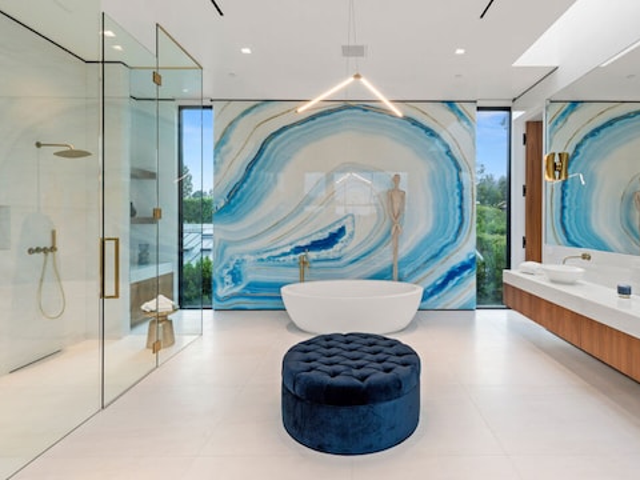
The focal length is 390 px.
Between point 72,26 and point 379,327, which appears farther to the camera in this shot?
point 379,327

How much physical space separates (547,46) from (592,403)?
341 cm

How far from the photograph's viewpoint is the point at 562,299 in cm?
303

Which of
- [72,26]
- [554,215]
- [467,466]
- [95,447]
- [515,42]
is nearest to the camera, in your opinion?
[467,466]

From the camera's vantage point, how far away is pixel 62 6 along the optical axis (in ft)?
8.67

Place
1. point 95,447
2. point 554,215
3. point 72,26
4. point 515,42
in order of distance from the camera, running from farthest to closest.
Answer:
1. point 554,215
2. point 515,42
3. point 72,26
4. point 95,447

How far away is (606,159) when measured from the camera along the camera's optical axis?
3121mm

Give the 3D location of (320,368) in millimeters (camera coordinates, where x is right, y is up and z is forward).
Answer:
(12, -726, 2204)

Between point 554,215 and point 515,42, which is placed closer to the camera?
point 515,42

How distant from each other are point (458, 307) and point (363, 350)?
3084 mm

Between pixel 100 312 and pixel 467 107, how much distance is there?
4.67m

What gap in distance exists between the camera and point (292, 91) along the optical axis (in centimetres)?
483

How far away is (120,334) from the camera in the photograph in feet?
10.1

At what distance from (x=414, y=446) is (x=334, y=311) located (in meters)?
1.96

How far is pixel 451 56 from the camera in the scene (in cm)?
369

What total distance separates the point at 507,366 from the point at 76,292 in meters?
3.38

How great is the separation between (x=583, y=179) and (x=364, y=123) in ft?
8.80

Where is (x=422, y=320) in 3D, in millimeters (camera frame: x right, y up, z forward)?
(1251, -980, 4640)

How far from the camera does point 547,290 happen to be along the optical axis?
3.27 m

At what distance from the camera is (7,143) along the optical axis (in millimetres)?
2538

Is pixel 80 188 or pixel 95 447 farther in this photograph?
pixel 80 188

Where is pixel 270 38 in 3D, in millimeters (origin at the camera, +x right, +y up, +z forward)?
(-429, 1789, 3499)

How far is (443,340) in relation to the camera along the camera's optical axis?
12.6ft
